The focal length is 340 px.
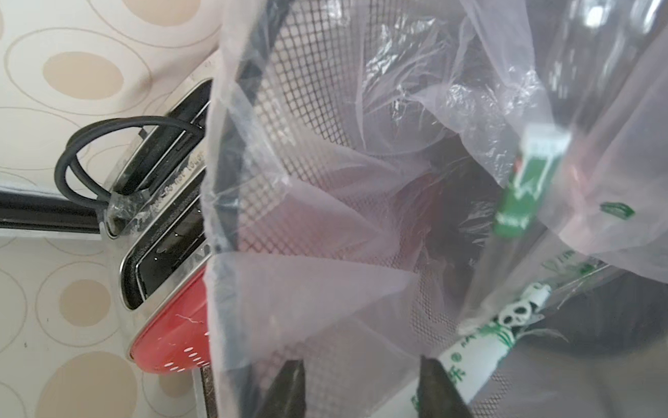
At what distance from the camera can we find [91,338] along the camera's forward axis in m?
0.470

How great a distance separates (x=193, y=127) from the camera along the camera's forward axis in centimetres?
25.6

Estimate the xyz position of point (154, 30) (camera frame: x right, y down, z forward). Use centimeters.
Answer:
(-15.5, -14.5, 30.1)

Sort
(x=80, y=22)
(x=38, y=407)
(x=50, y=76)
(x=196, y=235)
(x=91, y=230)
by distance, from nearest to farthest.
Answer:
(x=196, y=235), (x=80, y=22), (x=50, y=76), (x=38, y=407), (x=91, y=230)

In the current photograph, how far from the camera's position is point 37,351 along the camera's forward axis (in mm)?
423

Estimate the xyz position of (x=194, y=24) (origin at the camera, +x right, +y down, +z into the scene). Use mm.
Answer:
(-123, -155, 306)

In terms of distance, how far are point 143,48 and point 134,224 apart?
0.152 metres

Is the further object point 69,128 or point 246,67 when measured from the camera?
point 69,128

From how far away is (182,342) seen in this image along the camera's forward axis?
259 millimetres

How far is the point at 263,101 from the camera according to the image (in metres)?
0.127

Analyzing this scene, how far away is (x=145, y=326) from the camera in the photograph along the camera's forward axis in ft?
0.845

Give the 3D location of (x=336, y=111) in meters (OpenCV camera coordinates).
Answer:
(0.002, -0.041, 0.150)

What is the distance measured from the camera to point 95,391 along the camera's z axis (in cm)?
45.3

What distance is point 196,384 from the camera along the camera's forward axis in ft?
1.759

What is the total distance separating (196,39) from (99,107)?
12.5 centimetres

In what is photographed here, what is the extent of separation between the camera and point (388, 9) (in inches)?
5.43

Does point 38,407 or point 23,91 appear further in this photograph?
point 38,407

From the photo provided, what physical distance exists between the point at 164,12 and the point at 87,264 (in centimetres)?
35.9

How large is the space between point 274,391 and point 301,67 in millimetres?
103

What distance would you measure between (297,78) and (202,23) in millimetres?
230

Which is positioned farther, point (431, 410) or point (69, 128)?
point (69, 128)

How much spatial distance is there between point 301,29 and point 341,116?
0.127ft

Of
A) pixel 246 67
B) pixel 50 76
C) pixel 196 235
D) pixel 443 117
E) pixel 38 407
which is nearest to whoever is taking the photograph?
pixel 246 67
